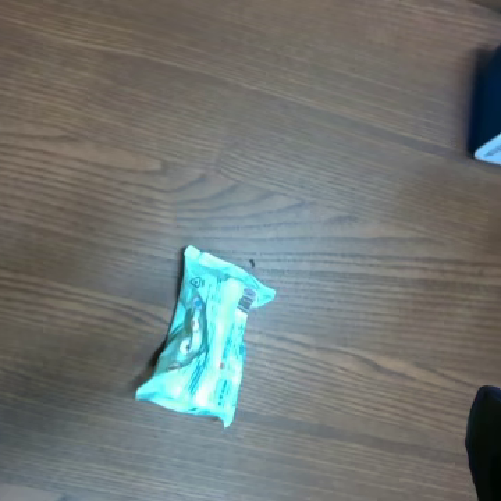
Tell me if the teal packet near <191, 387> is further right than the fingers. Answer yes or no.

no

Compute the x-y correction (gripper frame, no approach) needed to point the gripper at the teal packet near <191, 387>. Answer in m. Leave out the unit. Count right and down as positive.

[-0.025, 0.174]

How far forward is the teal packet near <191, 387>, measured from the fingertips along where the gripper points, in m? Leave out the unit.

0.195

